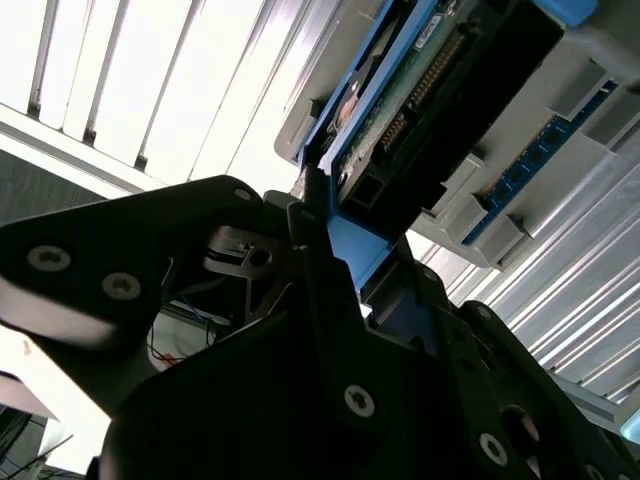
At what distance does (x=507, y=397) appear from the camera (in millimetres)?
99

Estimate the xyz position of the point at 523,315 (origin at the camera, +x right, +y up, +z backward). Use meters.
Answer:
(0.193, -0.073, -0.370)

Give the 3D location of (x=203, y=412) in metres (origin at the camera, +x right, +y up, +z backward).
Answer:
(-0.017, -0.026, -0.059)

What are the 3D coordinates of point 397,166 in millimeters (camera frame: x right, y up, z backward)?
(23, 21, -114)

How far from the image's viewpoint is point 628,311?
365 mm

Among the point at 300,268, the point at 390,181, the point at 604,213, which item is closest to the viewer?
the point at 300,268

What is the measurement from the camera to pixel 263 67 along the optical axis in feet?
0.868

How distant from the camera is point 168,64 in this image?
0.265m

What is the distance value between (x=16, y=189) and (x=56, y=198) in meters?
0.123

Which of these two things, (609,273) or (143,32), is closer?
(143,32)

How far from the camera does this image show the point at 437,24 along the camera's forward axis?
10.9cm

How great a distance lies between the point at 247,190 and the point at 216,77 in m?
0.192

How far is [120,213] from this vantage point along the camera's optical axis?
0.083 m

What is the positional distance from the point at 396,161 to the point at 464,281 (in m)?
0.268

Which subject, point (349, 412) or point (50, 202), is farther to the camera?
point (50, 202)

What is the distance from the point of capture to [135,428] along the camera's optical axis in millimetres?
53

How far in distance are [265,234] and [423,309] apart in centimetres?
4.6

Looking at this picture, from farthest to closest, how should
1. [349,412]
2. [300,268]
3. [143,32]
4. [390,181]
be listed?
[143,32] → [390,181] → [300,268] → [349,412]

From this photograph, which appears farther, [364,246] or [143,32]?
[143,32]

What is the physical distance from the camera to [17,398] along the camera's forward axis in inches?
3.09

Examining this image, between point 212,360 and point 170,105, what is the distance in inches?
10.09

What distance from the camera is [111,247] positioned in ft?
0.243

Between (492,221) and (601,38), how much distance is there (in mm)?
169
